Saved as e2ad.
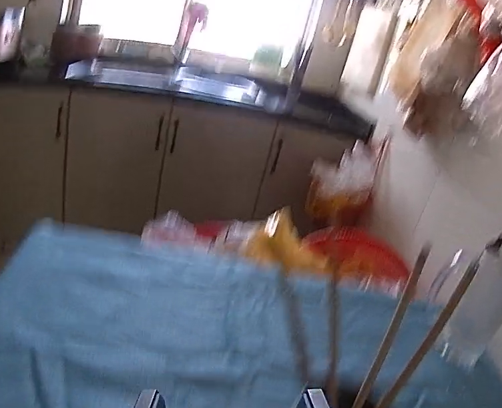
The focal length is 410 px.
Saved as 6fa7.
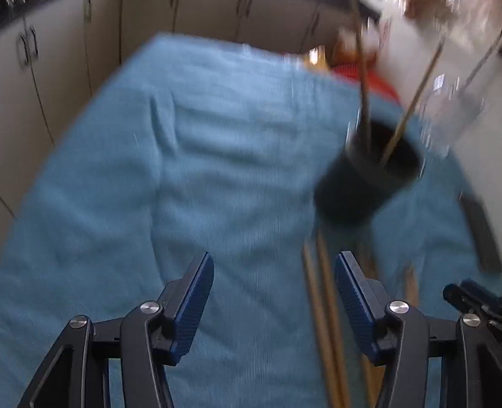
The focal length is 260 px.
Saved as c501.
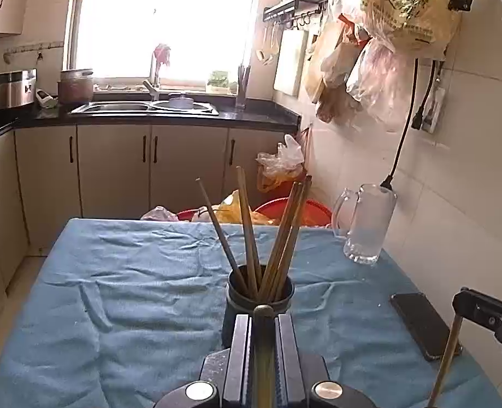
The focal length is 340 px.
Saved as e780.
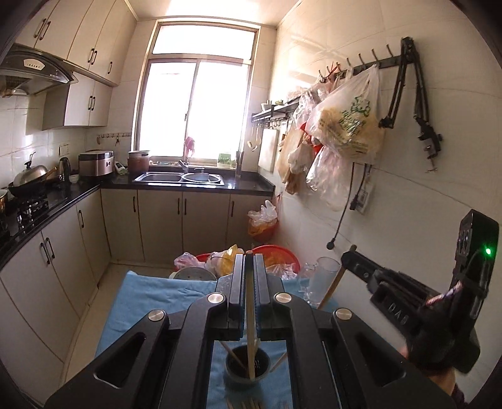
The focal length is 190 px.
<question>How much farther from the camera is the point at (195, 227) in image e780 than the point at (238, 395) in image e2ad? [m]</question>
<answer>1.15 m</answer>
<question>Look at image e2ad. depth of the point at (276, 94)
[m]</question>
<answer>1.76 m</answer>
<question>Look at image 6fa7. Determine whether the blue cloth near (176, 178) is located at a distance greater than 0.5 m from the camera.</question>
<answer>no</answer>
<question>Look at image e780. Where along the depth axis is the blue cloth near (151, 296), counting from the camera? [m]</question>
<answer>0.49 m</answer>
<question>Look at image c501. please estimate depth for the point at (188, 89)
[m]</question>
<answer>2.04 m</answer>
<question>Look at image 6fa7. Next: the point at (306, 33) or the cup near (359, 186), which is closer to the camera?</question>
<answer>the cup near (359, 186)</answer>
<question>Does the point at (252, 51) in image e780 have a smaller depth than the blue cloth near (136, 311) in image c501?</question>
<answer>no</answer>
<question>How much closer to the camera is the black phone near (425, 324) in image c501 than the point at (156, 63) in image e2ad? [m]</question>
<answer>1.36 m</answer>
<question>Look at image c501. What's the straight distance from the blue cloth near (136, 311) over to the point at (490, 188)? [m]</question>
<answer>0.69 m</answer>
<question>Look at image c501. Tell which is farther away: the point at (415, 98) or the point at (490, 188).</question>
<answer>the point at (415, 98)</answer>
